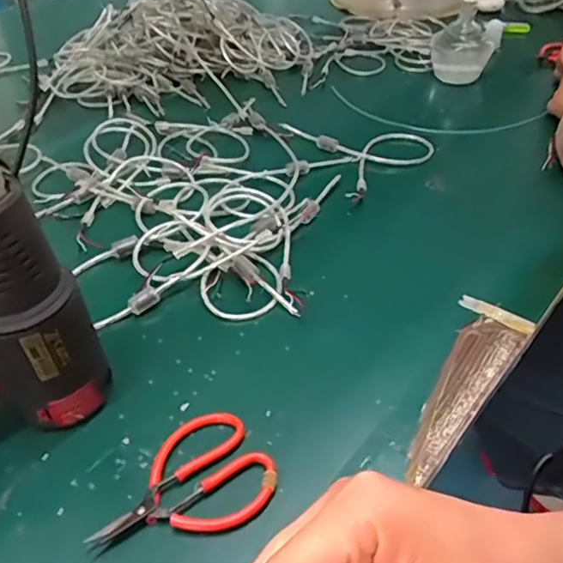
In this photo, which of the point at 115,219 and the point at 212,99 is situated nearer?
the point at 115,219

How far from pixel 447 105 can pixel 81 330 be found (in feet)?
2.189

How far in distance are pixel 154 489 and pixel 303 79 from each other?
0.653 meters

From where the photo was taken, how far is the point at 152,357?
453 mm

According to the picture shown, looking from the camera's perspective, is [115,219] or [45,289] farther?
[115,219]

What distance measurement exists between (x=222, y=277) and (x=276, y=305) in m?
0.060

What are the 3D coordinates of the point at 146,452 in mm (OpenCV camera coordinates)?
(-95, 120, 387)

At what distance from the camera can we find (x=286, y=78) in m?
0.850

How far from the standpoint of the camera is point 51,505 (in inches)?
14.21

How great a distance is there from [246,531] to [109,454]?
0.113 meters

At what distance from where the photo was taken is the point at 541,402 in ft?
2.492

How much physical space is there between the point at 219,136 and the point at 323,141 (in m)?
0.132

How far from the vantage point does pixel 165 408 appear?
16.24 inches

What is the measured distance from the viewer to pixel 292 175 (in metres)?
0.628

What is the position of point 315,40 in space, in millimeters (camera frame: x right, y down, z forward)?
(58, -416, 947)

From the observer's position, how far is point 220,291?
49.7cm

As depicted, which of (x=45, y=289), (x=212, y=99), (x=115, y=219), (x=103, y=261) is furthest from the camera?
(x=212, y=99)

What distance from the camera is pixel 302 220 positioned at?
0.572 meters

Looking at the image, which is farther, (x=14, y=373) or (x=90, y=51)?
(x=90, y=51)

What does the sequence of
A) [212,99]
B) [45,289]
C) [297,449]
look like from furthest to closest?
[212,99] > [297,449] > [45,289]

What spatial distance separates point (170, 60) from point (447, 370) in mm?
631

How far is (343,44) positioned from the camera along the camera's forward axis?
910 mm

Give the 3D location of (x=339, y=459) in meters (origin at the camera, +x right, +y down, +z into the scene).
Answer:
(0.040, 0.122, 0.379)
